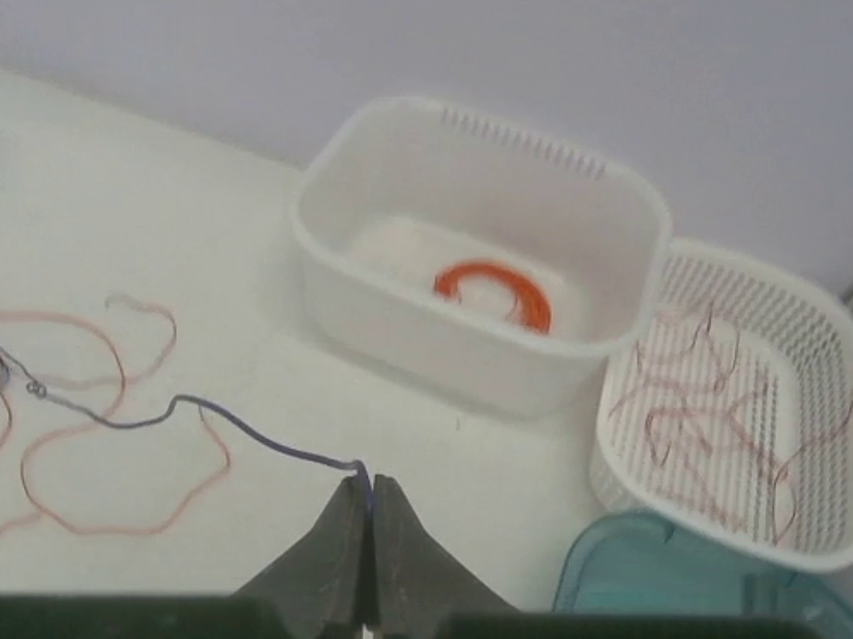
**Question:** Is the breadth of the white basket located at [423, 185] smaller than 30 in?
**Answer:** Yes

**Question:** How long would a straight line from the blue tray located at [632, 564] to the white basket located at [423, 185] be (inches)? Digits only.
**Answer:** 18.5

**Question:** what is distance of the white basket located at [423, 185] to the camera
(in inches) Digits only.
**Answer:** 30.5

